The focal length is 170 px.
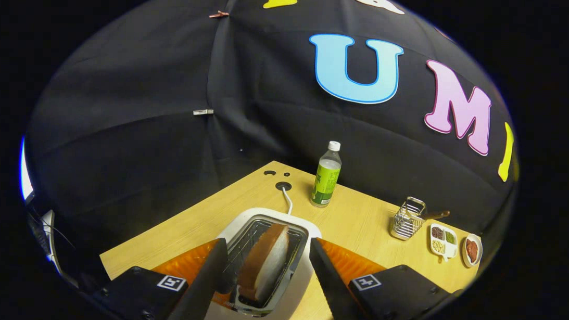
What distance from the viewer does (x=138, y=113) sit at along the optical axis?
41.5cm

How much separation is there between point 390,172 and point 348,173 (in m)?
0.16

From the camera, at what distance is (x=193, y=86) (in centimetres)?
57.9

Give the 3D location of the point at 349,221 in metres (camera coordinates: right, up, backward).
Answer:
(0.182, -0.187, -0.416)

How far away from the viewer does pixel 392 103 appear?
1.448 ft

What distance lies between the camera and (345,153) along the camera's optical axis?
587 millimetres

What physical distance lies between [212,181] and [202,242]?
0.54m

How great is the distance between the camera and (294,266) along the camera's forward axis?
0.466 ft

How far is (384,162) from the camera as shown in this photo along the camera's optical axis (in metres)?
0.52

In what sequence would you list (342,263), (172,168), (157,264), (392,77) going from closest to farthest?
(342,263) < (157,264) < (392,77) < (172,168)

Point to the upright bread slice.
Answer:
[265, 265]

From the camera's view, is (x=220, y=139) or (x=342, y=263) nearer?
(x=342, y=263)

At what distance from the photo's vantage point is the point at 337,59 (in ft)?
1.53

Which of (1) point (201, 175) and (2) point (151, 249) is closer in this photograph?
(2) point (151, 249)

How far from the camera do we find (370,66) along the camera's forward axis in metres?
0.42

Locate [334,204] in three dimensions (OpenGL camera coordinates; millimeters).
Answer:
(154, -151, -488)

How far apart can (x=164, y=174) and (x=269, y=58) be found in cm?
68.5

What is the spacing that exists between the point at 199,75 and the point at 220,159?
47.0 cm
